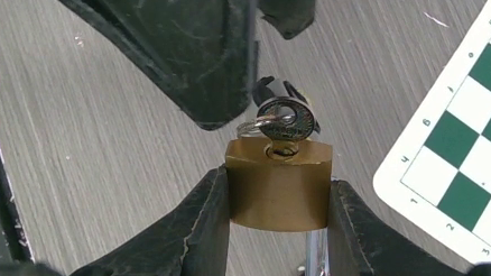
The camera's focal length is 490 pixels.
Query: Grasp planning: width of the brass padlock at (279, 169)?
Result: About 2.9 centimeters
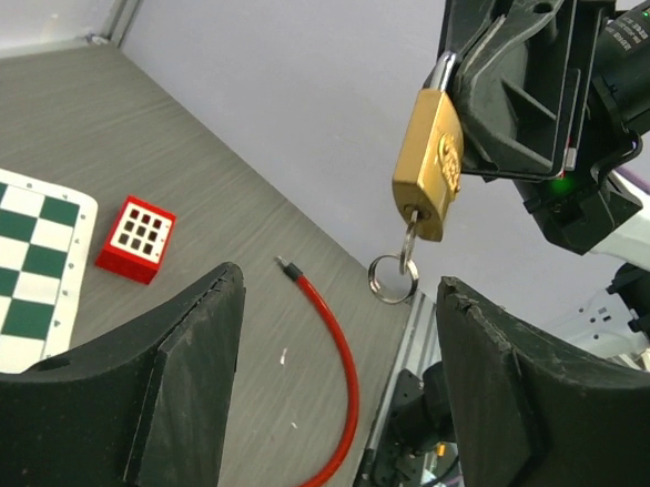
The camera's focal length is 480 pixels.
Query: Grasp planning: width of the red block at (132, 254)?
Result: About 6.4 centimeters
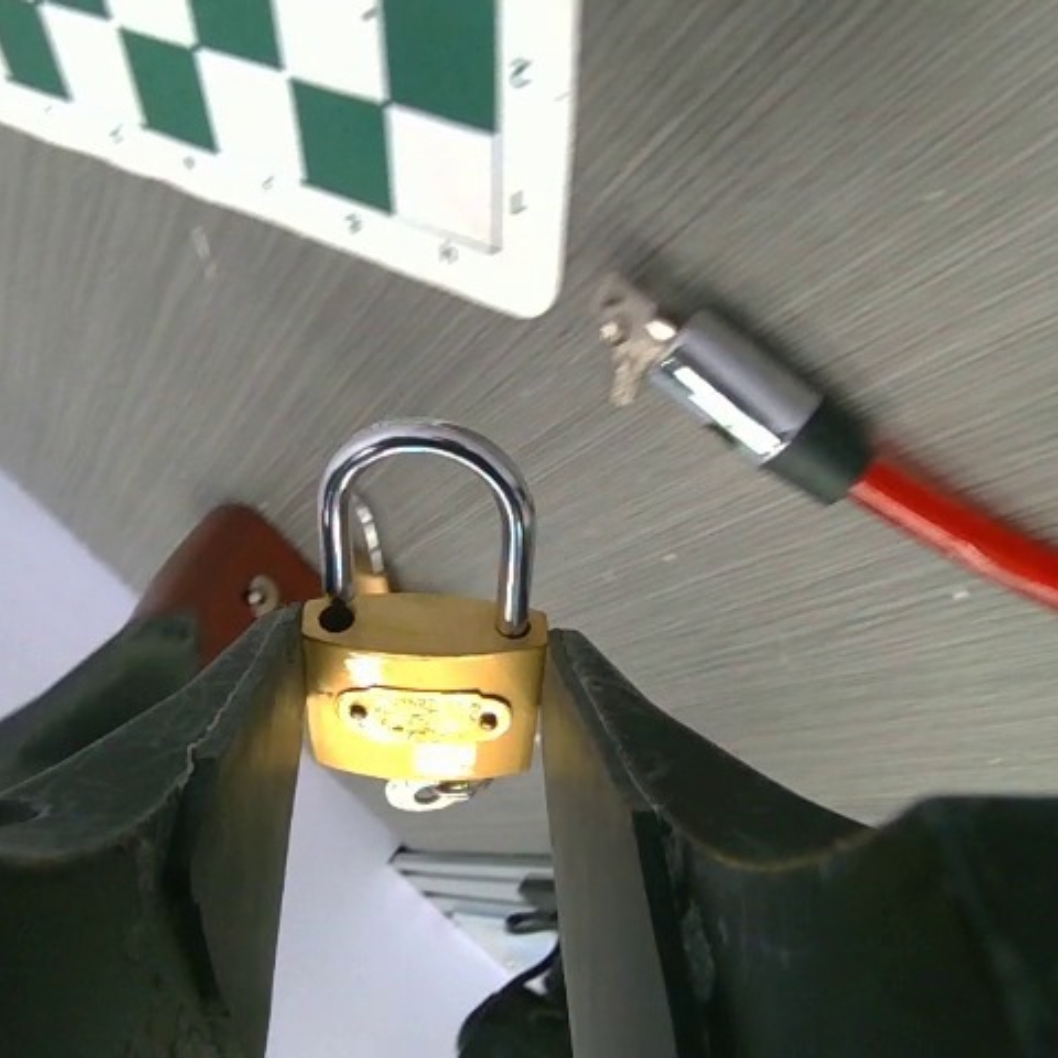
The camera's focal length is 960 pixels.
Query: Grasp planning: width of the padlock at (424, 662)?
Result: About 3.4 centimeters
